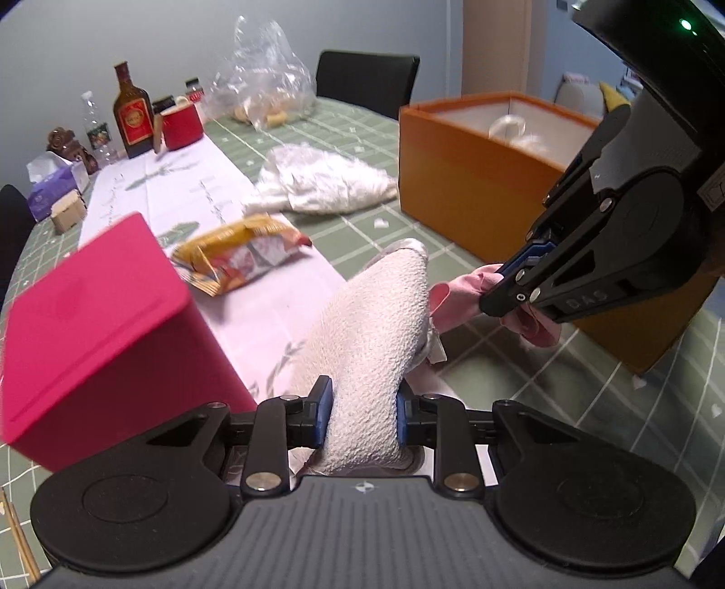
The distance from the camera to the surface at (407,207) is 13.6 inches.
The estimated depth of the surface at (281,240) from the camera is 11.5 inches.
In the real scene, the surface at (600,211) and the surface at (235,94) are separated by 26.3 inches, point to point.
